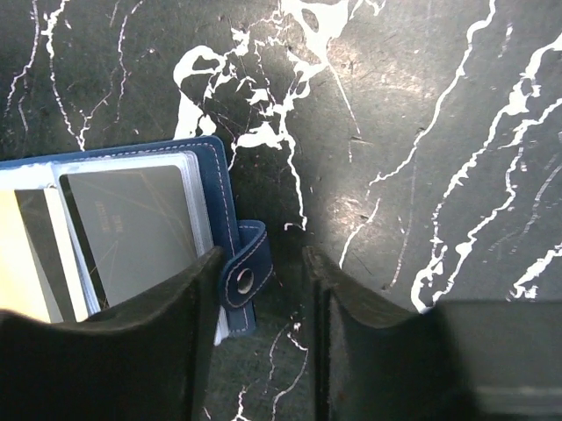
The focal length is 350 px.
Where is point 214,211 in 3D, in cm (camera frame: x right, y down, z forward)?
(-3.0, -0.1, 15.3)

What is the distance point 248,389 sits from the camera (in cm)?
20.0

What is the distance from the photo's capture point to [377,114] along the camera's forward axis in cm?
14.7

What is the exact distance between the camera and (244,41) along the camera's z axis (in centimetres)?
13.7

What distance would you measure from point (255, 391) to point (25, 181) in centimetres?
16.0

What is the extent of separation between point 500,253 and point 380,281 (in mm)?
60

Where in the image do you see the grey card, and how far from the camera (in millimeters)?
(132, 228), 151 millimeters

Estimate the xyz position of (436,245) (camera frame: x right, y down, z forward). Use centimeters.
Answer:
(7.6, 1.5, 16.8)

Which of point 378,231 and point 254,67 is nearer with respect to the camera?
point 254,67

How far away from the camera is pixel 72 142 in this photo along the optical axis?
5.93 inches

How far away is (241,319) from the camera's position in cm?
17.5

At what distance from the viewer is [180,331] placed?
7.6cm

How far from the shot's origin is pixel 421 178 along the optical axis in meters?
0.157

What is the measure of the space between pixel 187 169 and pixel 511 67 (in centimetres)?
14.0

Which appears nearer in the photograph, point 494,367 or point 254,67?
point 494,367

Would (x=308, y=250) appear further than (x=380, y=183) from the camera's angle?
No

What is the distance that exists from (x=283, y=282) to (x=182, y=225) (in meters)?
0.058

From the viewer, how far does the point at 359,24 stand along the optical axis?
0.135m
